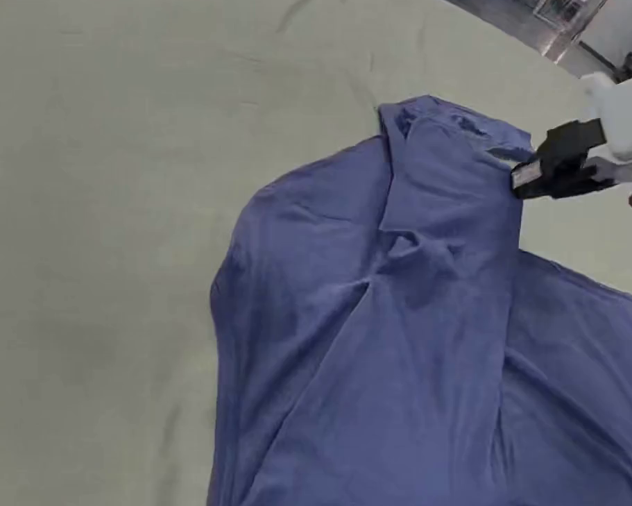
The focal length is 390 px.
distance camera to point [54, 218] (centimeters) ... 26.8
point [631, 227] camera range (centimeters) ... 54.5
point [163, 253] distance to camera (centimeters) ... 27.4
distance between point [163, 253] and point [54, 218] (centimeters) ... 9.8
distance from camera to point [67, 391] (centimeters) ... 20.0
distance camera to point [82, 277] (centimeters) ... 24.8
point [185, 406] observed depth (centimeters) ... 21.4
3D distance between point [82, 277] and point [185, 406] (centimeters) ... 11.8
